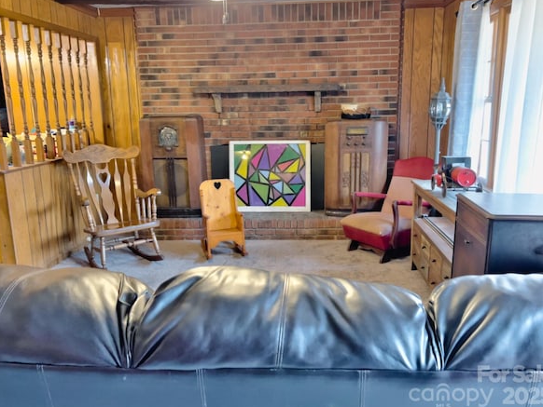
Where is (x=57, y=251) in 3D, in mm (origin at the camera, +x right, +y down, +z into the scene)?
(-1830, 414, 3748)

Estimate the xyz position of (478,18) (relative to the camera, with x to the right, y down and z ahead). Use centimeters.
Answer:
(150, -135, 312)

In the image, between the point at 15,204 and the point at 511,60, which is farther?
the point at 15,204

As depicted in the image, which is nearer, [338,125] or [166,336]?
[166,336]

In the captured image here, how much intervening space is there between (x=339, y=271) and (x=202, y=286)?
275 cm

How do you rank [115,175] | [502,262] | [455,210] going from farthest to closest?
1. [115,175]
2. [455,210]
3. [502,262]

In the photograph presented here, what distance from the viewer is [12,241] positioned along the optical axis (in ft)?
10.4

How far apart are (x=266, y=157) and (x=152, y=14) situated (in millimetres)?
1823

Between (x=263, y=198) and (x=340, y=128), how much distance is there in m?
1.08

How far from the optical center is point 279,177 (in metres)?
4.49

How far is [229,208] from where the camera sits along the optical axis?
13.1 ft

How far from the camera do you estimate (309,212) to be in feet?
14.7

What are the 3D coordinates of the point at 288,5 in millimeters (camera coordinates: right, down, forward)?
(169, -1946, 4233)

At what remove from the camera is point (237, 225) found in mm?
3866

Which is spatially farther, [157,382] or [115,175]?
[115,175]

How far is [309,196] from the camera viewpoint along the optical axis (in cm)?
451

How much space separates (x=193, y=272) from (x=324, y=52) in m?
3.90

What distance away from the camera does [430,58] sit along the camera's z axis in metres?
4.25

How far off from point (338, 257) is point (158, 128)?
2115 millimetres

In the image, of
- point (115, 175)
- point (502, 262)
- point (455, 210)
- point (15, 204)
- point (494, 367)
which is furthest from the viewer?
point (115, 175)

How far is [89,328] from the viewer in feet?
2.49

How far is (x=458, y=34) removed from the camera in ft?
10.8

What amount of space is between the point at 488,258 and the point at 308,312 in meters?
1.25
